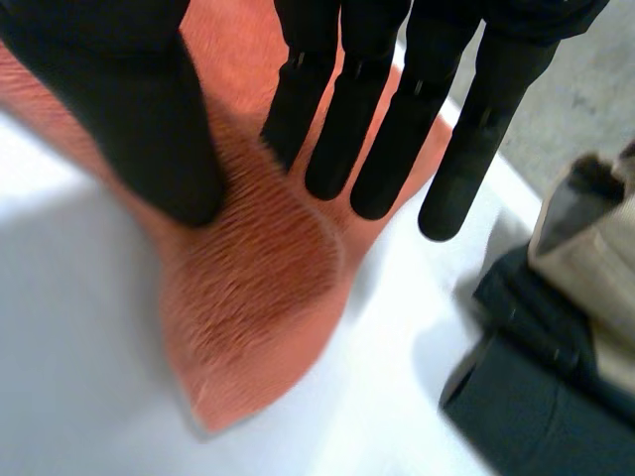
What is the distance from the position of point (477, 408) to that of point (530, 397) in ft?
0.075

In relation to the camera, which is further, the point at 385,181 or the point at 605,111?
the point at 605,111

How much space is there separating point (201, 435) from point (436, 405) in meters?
0.104

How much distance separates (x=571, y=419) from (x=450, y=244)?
121 millimetres

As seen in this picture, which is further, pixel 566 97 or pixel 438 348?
pixel 566 97

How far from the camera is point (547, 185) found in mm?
537

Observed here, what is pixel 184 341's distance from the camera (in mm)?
115

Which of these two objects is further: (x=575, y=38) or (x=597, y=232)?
(x=575, y=38)

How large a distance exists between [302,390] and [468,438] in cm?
7.7

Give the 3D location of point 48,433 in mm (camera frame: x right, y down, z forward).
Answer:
(-65, 48, 94)

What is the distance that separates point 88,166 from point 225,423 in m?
0.094

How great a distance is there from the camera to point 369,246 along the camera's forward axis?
19.8 cm

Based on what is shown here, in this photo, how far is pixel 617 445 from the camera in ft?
0.492

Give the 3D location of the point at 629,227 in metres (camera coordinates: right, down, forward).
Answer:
(0.117, -0.003, 0.143)

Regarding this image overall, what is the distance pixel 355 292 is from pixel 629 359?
11.9 cm

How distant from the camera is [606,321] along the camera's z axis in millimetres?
166

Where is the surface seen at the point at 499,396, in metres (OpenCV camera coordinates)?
(0.078, 0.068, 0.163)

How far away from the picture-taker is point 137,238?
0.131 metres

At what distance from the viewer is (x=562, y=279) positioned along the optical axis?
0.558 ft

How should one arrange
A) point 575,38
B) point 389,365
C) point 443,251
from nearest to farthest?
point 389,365 → point 443,251 → point 575,38

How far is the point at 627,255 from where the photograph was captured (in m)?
0.145

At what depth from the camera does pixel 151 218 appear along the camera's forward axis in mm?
129

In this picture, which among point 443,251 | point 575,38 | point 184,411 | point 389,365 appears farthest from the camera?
point 575,38
